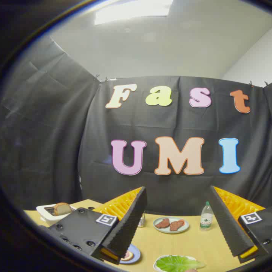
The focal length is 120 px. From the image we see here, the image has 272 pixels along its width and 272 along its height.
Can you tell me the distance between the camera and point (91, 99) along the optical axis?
4.259 ft

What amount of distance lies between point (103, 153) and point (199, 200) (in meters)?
0.869

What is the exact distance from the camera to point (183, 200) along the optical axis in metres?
0.734

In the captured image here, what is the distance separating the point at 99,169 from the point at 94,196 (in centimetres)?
29.1

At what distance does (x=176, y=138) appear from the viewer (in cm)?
87.8

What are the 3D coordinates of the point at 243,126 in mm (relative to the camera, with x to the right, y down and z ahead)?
(823, -102, 704)

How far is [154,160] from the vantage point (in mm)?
892

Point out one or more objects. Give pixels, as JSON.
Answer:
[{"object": "leafy greens", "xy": [177, 263]}, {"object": "wooden table", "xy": [200, 241]}, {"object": "white tray", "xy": [158, 264]}, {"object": "white toaster", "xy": [48, 215]}, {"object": "small plate", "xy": [131, 256]}, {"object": "small shaker", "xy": [141, 220]}]

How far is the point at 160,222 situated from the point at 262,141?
1.004 m

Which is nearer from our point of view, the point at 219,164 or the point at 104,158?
the point at 219,164

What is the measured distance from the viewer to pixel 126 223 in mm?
73

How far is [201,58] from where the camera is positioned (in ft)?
5.847

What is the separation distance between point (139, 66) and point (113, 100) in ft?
5.846

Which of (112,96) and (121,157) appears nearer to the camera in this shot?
(121,157)

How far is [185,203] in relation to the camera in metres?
0.721

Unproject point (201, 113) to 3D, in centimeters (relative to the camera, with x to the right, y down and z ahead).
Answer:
(50.2, -21.2, 86.1)

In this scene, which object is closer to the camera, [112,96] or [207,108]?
[207,108]

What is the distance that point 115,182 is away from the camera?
0.939 m
